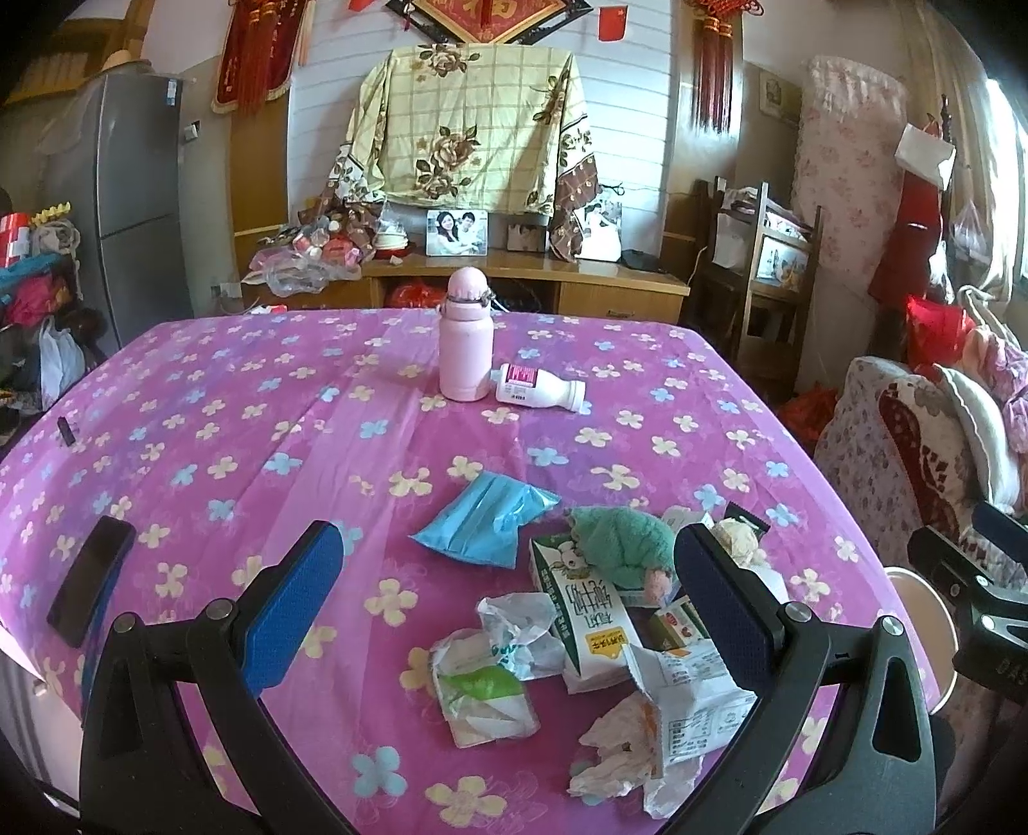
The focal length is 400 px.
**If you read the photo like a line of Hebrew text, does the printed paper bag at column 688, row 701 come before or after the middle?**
Before

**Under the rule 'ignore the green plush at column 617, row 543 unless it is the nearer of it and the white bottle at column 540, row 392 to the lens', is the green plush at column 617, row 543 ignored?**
No

